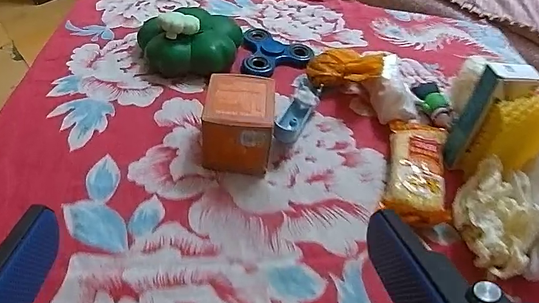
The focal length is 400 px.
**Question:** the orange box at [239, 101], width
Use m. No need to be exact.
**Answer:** Around 0.04 meters, I'd say.

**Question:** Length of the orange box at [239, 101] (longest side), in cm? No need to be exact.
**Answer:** It's about 6 centimeters long.

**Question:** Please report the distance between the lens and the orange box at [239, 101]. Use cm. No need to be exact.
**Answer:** It's roughly 25 centimeters from the lens.

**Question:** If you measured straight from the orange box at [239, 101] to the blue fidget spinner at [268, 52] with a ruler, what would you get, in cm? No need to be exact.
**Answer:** Close to 12 centimeters.

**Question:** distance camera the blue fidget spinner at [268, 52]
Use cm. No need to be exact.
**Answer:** Its depth is about 36 centimeters.

